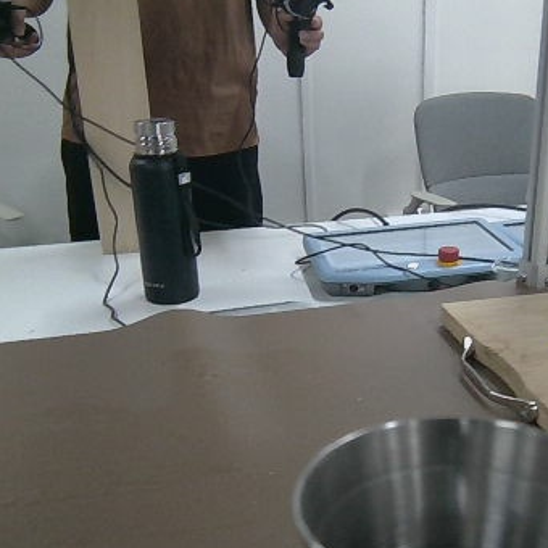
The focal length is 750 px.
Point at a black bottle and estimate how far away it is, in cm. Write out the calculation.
Location: (161, 182)
Opposite edges: (136, 214), (192, 207)
Apparent size = √((192 - 136)² + (214 - 207)²) = 56 px
Real size ≈ 6.9 cm
Distance from the camera = focal length × real size / apparent size = 750 × 6.9 / 56 = 92.4 cm
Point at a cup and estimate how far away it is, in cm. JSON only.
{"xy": [469, 542], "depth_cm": 20.8}
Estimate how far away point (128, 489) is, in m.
0.412
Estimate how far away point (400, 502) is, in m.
0.209
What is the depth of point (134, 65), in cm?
111.7
